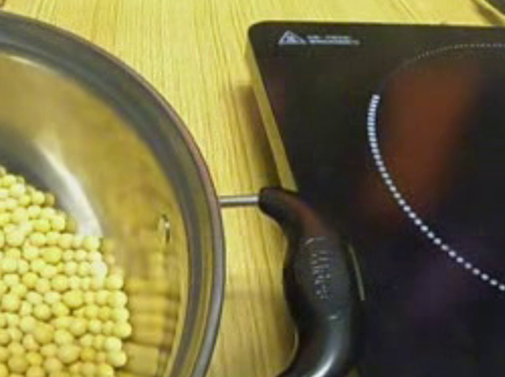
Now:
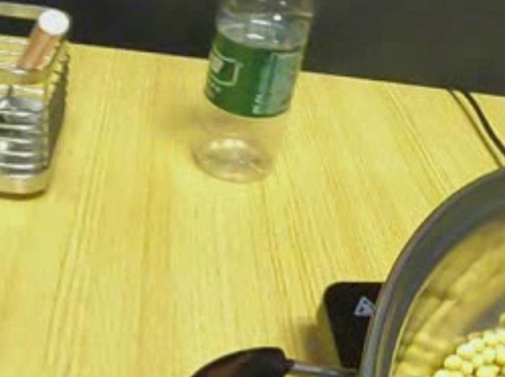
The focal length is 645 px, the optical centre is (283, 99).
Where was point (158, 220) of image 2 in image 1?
[107, 20]
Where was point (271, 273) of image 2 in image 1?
[215, 49]
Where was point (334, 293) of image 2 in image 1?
[261, 32]
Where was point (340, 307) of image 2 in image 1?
[268, 43]
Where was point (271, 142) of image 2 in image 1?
out of view
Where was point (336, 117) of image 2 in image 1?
out of view
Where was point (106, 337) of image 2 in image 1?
hidden
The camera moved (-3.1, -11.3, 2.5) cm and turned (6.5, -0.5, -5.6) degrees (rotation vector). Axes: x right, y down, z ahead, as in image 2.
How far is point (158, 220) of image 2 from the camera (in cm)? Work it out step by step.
Same point in image 1: (107, 20)
Lens distortion: too large to triangulate
Depth ≈ 40.6 cm
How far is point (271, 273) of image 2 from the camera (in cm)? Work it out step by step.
Same point in image 1: (215, 49)
Lens distortion: too large to triangulate
Depth ≈ 38.1 cm
